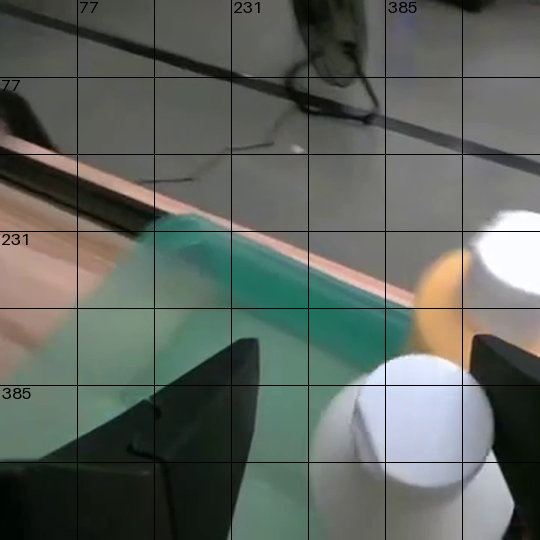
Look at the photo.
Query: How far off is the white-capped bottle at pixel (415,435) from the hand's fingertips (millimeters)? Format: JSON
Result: {"value_mm": 23}
